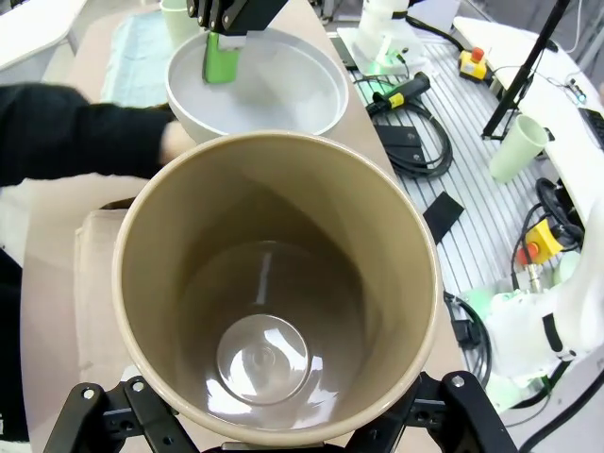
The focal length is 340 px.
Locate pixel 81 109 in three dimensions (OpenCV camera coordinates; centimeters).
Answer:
(-22.0, -12.7, 28.9)

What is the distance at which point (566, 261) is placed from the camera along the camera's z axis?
1.823 ft

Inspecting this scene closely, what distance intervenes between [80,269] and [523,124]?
853 mm

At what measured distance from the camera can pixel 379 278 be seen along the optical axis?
12.1 centimetres

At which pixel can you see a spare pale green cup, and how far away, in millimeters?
[517,146], 594 millimeters

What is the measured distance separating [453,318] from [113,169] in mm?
560

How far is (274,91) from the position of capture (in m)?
0.242

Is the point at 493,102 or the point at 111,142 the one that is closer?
the point at 111,142

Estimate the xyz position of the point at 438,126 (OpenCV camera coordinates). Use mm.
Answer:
(345, -257, 750)

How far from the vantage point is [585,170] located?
2.225ft

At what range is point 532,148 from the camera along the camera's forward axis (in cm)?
56.6

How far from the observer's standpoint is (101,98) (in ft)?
1.824

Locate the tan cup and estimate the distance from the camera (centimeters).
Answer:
[274, 283], 15.9 centimeters

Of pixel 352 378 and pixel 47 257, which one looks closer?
pixel 352 378

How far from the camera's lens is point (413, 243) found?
99mm

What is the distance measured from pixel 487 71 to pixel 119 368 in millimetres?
1140

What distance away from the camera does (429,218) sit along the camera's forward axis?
0.628m

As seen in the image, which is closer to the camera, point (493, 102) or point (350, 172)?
point (350, 172)

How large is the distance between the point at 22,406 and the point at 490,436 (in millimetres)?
543
